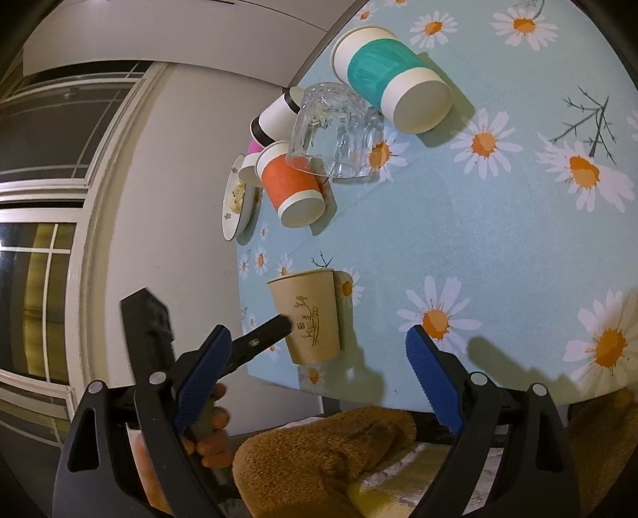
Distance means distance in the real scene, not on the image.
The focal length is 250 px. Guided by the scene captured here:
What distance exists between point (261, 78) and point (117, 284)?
145.8cm

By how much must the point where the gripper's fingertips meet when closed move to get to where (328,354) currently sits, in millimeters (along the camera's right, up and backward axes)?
(10, -48, -93)

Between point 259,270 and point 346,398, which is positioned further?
point 259,270

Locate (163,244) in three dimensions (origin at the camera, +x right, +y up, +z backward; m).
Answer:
(-0.535, 0.072, -0.736)

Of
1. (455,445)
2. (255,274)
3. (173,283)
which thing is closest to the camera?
(455,445)

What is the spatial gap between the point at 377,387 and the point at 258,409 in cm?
71.0

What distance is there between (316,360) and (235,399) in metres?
0.67

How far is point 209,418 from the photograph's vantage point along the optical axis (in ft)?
0.56

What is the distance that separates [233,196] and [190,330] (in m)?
0.45

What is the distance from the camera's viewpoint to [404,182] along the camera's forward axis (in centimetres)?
18.8

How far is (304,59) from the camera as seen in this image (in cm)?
113.5

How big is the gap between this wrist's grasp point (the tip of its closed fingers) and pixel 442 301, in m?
0.09

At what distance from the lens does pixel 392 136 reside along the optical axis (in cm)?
19.8

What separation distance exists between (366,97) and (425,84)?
57 mm

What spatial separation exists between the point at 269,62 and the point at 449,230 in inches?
63.42

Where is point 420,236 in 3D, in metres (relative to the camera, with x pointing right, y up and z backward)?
(0.080, 0.022, -0.177)

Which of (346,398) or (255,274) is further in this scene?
(255,274)

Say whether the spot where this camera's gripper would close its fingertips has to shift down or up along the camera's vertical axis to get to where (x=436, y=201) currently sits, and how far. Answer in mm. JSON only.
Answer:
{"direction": "up", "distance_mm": 84}

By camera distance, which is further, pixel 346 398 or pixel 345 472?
pixel 345 472

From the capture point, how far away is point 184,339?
27.14 inches

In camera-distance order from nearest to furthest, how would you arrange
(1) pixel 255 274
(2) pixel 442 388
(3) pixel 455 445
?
(3) pixel 455 445 < (2) pixel 442 388 < (1) pixel 255 274

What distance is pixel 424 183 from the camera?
171 mm

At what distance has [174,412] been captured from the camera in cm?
5.9

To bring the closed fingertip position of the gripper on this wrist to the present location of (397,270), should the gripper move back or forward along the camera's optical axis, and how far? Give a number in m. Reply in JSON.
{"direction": "forward", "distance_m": 0.065}

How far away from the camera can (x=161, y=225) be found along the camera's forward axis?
0.75m

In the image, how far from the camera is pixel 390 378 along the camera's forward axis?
191mm

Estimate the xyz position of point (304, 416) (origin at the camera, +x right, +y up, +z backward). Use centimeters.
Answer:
(-4.4, -58.1, -81.0)
